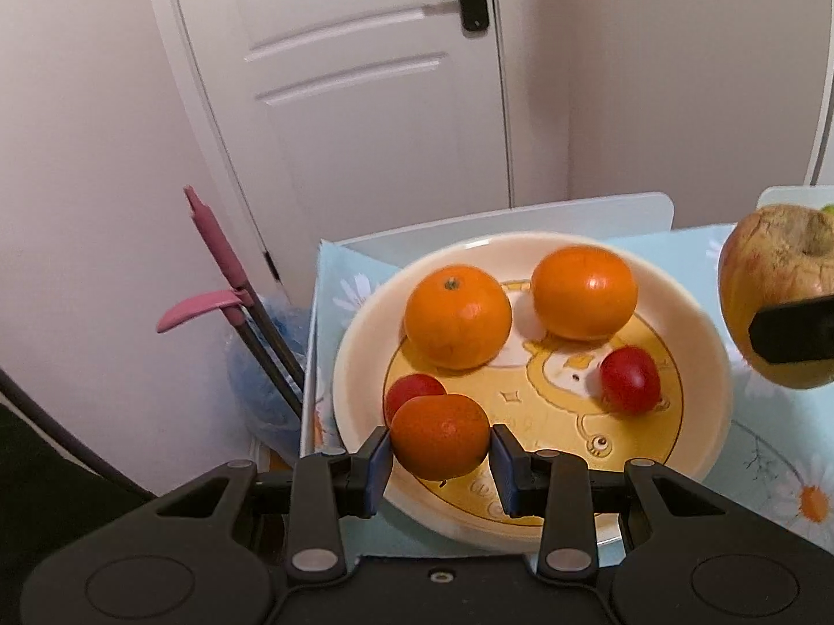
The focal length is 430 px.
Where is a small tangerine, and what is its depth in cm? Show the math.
Position in the image: (439, 436)
Edge pixels: (437, 395), (443, 482)
Span in the image = sqrt((443 - 437)**2 + (482 - 395)**2) = 87 px
True span ~ 3.0 cm
Depth = focal length * true span / span in the image = 430 * 3.0 / 87 = 14.8 cm
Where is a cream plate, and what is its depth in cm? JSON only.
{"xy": [705, 343], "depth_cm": 19.8}
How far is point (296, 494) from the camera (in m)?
0.082
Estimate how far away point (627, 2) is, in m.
0.590
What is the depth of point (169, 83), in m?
0.770
